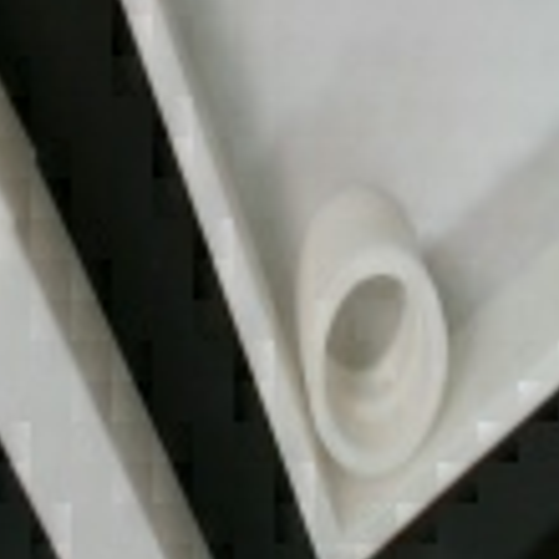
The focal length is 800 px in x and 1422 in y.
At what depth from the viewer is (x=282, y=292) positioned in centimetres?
20.8

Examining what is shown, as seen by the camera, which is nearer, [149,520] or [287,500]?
[149,520]

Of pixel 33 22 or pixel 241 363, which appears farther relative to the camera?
pixel 241 363

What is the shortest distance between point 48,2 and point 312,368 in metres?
0.079

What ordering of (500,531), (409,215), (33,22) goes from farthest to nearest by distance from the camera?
(500,531) → (409,215) → (33,22)

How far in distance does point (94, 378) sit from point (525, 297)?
4.33 inches

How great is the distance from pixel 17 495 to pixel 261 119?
0.285ft

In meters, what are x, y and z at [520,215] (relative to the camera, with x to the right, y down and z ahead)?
(0.063, -0.009, 0.212)

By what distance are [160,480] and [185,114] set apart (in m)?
0.059

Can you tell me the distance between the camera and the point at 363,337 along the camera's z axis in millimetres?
213

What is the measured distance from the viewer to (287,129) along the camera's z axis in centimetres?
20.0

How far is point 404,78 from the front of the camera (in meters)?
0.201

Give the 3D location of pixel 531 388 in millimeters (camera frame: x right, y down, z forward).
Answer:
(60, 15, 194)

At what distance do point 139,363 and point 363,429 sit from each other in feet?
0.193

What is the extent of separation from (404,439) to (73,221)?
0.087 metres

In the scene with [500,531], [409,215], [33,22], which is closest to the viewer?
[33,22]

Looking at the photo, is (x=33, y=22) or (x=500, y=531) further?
(x=500, y=531)

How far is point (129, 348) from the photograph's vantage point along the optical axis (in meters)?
0.208

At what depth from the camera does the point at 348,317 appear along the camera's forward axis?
21.1 centimetres

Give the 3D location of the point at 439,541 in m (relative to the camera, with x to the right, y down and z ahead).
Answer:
(0.045, 0.042, 0.230)

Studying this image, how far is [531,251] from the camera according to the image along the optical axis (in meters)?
0.214

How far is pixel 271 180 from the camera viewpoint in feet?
0.662

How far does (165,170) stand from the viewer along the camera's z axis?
0.653 ft
